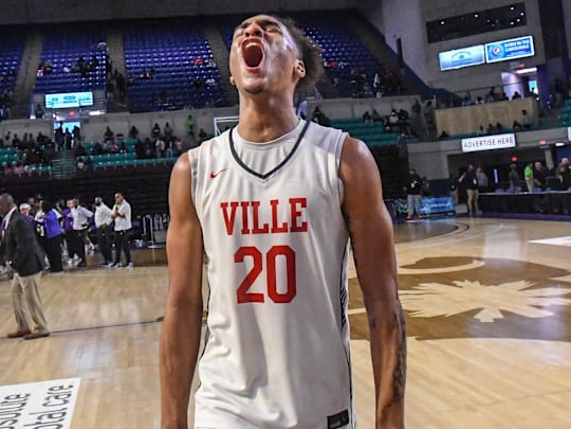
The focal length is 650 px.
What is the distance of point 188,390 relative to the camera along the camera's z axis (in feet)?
5.48

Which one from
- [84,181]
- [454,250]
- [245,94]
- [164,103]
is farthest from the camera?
[164,103]

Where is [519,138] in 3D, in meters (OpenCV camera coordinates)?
(8.97, -2.92, 24.88)

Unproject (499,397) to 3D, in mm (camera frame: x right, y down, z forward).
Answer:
(1338, 1143, 4060)

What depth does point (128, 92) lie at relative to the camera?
95.4 feet

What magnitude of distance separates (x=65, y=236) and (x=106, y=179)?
6.79 m

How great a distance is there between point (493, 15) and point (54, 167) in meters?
20.2

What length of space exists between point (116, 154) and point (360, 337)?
1913 cm

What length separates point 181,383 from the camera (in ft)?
5.43

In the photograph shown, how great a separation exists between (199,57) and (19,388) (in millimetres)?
28783

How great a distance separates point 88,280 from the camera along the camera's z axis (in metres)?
12.6

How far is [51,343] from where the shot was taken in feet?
22.8

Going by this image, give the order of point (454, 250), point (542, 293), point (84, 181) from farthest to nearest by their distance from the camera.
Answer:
point (84, 181) > point (454, 250) > point (542, 293)

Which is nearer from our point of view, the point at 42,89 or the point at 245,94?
the point at 245,94

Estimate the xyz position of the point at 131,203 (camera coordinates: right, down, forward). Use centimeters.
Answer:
(-519, -36, 2198)

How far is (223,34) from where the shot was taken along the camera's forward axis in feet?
115

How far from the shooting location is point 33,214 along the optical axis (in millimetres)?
14622

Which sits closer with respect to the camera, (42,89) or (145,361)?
(145,361)

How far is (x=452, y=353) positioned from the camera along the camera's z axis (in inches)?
206

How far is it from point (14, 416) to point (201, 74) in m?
27.8

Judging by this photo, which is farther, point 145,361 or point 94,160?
point 94,160

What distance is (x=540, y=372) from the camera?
14.8 feet

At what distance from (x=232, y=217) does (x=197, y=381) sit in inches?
130
